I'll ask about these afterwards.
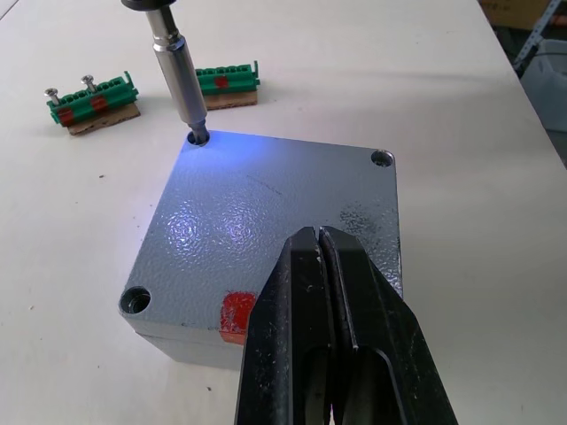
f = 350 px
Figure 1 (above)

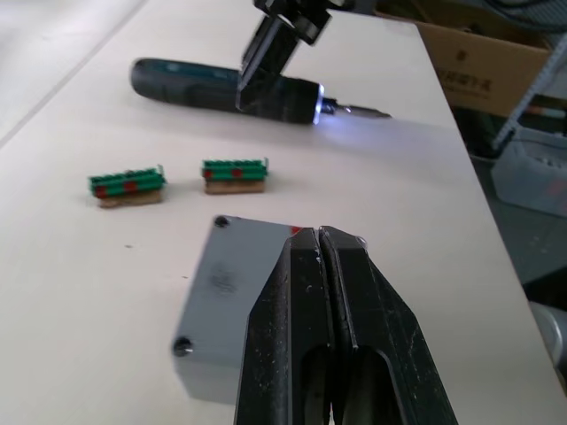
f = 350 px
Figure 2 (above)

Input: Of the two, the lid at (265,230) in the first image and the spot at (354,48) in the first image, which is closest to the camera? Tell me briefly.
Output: I'd say the lid at (265,230) in the first image.
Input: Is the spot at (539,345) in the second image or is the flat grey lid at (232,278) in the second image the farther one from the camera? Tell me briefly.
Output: I think the spot at (539,345) in the second image.
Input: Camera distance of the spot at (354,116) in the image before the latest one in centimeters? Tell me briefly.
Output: Depth: 21.9 centimeters.
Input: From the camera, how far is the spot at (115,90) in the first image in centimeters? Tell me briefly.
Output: Estimated at 20.5 centimeters.
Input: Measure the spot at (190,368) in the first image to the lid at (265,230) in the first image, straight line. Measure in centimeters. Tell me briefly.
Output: 6.9 centimeters
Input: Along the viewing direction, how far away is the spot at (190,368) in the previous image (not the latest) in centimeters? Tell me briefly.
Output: Around 13.6 centimeters.
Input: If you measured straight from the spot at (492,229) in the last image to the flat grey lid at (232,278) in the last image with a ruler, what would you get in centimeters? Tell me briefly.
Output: About 21.8 centimeters apart.
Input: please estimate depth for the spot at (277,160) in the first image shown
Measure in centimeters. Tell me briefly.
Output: Looks like 12.7 centimeters.
